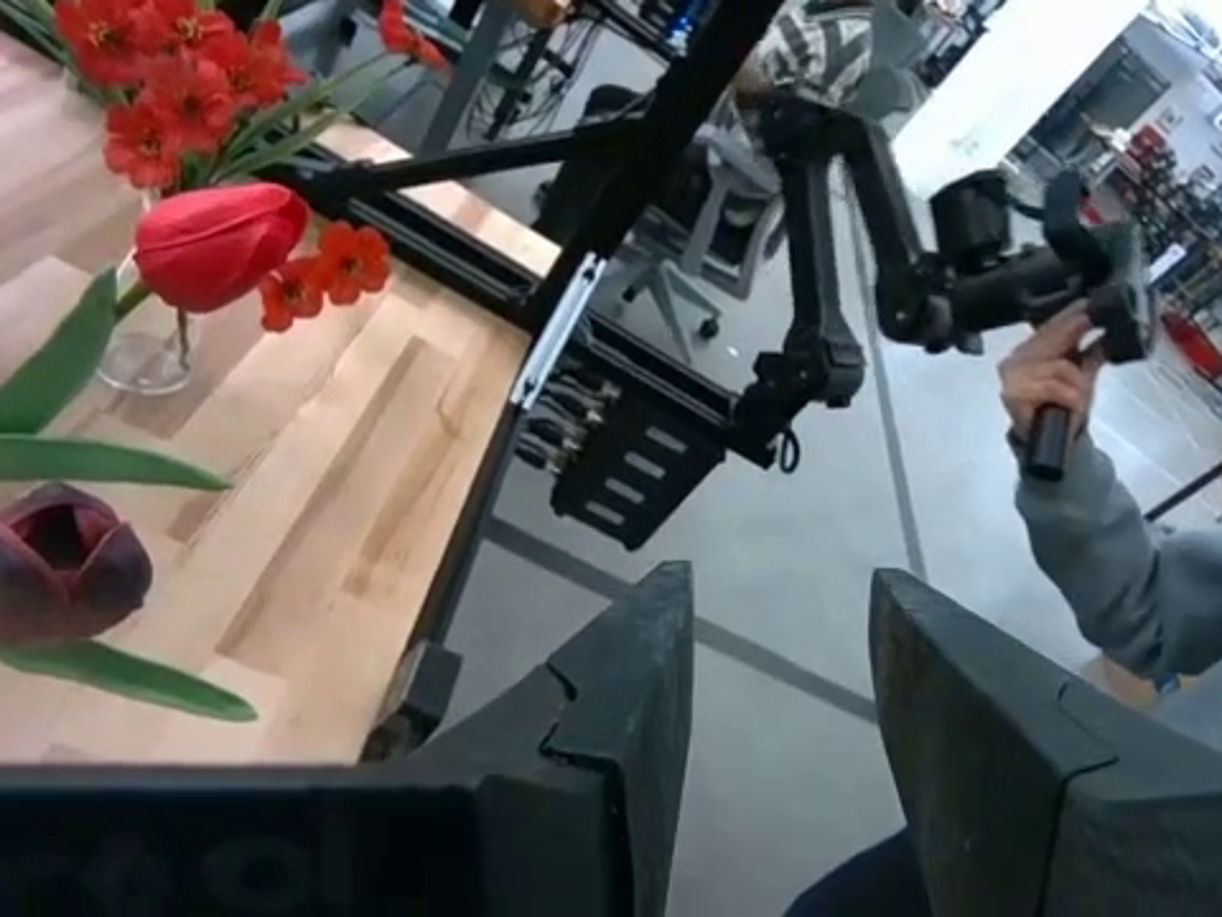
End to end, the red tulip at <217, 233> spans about 47 millimeters.
